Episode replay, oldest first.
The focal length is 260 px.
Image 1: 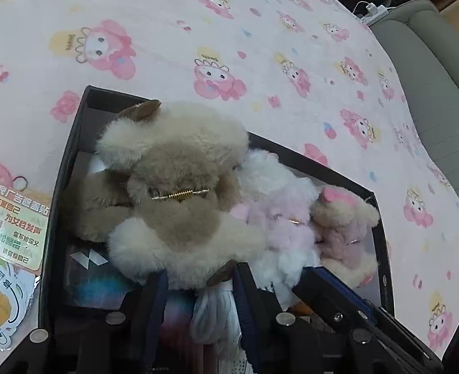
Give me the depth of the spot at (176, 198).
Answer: Roughly 4.4 inches
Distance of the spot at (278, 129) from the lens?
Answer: Roughly 14.0 inches
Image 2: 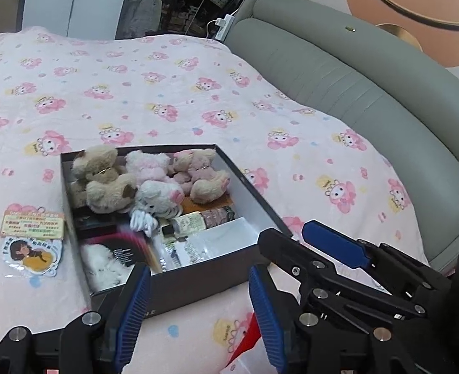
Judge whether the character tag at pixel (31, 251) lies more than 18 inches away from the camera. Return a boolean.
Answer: False
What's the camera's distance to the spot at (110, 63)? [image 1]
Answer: Roughly 8.9 inches
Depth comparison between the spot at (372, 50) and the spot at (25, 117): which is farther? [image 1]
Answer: The spot at (372, 50)
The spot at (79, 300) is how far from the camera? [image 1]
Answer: Roughly 4.9 inches
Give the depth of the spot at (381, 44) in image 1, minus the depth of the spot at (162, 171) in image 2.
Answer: 19.7 inches
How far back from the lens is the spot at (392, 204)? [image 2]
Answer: Roughly 20.4 inches
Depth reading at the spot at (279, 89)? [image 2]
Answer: Roughly 39.5 inches
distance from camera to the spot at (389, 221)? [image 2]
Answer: Roughly 19.6 inches
